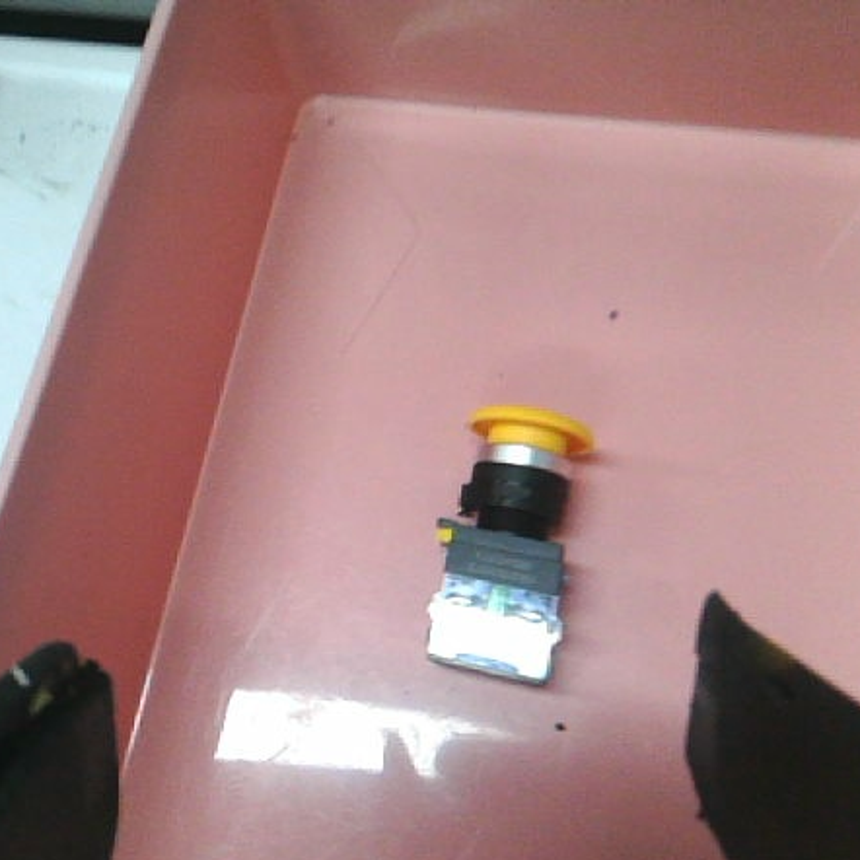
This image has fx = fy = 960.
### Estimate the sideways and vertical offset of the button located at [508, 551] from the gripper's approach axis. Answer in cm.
3.3 centimetres to the right, 5.3 centimetres down.

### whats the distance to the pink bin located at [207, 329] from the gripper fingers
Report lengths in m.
0.213 metres.

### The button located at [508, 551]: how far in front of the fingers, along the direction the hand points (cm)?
14.5 centimetres.

